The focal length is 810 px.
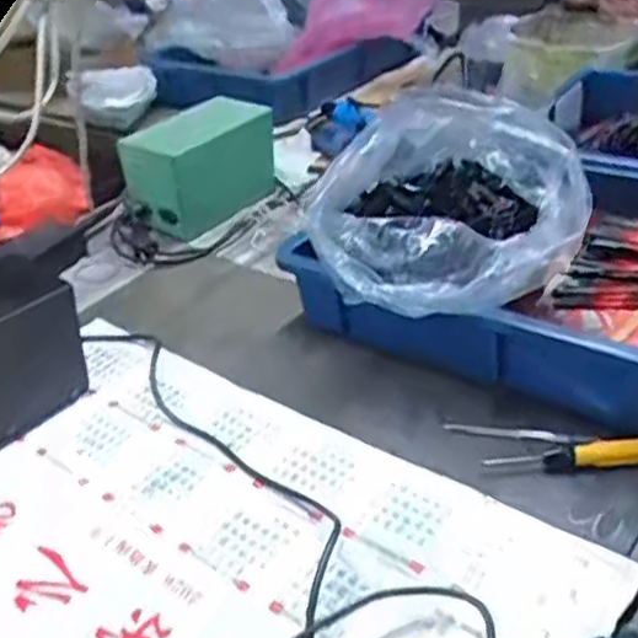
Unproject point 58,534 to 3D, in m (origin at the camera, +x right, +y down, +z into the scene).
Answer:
(-0.181, 0.149, 0.563)

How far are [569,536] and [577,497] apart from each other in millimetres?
37

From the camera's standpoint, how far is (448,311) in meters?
0.605

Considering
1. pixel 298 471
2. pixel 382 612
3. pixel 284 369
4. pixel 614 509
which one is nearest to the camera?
pixel 382 612

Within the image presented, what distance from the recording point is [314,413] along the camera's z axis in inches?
25.33

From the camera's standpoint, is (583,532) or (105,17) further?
(105,17)

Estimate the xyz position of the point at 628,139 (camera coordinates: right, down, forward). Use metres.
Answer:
(0.389, -0.226, 1.029)

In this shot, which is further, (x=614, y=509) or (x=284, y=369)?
(x=284, y=369)

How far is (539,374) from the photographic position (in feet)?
1.950

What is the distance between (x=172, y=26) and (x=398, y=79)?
397 mm

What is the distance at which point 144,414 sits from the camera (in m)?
0.661

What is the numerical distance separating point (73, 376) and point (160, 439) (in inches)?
4.08

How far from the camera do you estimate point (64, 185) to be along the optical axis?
978 millimetres

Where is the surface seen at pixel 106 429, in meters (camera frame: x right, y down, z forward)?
(-0.171, 0.089, 0.653)

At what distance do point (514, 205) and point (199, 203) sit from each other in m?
0.387

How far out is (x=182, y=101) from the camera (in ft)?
4.626

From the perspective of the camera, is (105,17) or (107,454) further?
(105,17)

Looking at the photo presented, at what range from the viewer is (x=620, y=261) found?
738 mm

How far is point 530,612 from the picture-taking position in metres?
0.466

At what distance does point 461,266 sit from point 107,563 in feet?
1.091

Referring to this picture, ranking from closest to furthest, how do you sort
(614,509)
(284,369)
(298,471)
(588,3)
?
(614,509) < (298,471) < (284,369) < (588,3)

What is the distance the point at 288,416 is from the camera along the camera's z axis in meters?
0.633

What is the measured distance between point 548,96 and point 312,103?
380 millimetres
